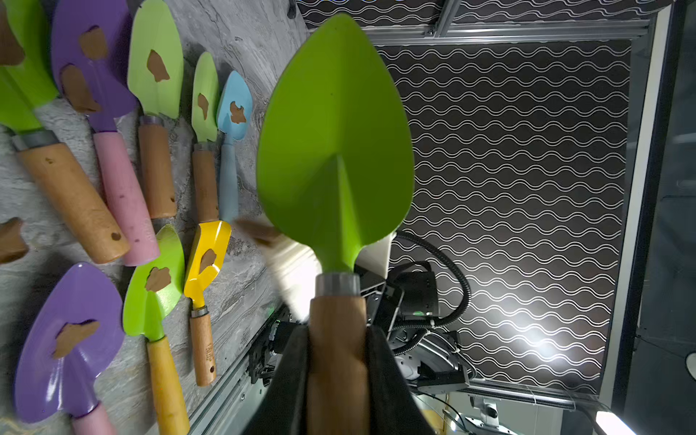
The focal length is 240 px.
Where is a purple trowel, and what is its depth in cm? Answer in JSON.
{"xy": [73, 342], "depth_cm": 18.2}
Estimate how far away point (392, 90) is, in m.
0.093
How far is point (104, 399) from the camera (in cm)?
21.0
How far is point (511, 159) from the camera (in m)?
0.739
